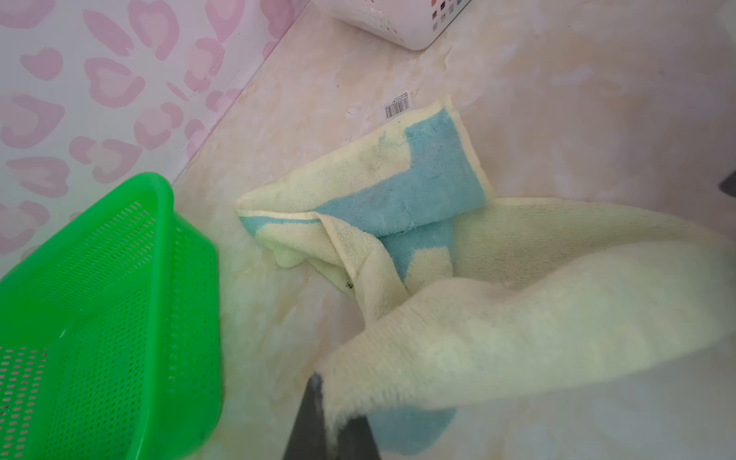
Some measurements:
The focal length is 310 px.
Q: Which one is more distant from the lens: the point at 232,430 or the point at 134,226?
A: the point at 134,226
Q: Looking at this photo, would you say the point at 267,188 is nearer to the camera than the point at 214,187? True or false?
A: true
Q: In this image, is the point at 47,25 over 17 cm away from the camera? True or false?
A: true
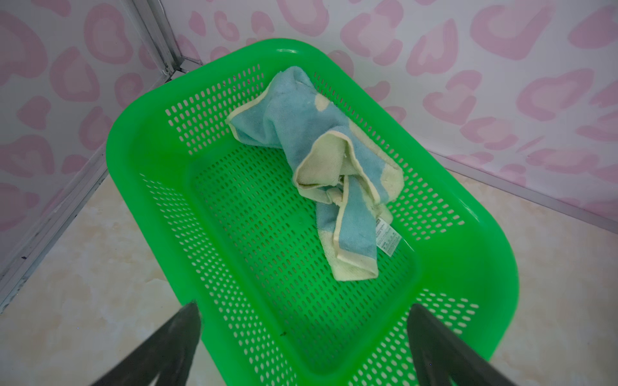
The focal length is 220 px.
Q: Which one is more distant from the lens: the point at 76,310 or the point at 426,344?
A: the point at 76,310
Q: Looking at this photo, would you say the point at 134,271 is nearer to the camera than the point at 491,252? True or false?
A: false
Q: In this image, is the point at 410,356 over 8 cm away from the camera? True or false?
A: true
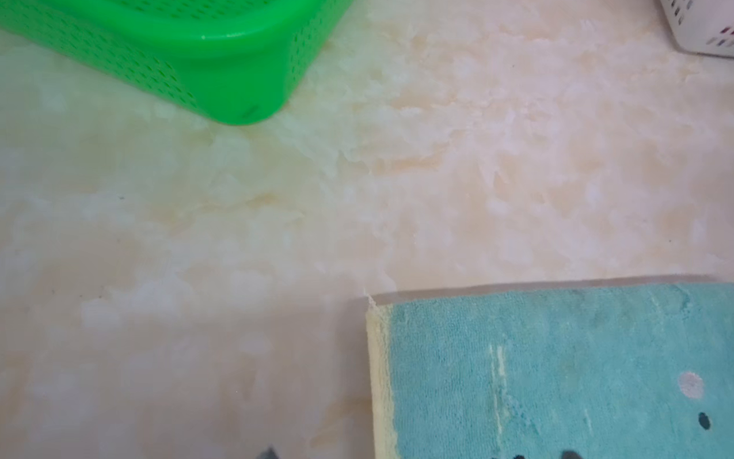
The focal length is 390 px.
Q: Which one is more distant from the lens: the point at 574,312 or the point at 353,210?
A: the point at 353,210
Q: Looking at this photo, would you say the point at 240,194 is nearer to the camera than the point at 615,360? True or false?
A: false
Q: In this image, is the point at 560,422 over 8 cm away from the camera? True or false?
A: true
